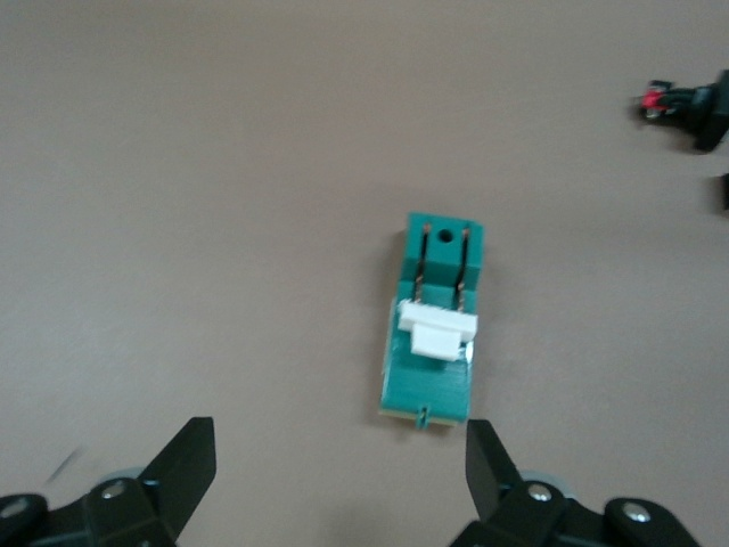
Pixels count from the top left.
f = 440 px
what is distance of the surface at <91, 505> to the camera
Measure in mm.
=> Roughly 102 mm from the viewpoint.
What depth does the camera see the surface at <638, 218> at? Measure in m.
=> That's 0.299 m.
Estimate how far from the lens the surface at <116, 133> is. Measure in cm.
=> Roughly 32.6 cm from the viewpoint.
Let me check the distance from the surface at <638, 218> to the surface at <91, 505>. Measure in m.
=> Around 0.332 m, point to point.
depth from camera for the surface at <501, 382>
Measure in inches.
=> Somewhere near 9.8 in.
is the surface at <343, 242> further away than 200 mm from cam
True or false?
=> True
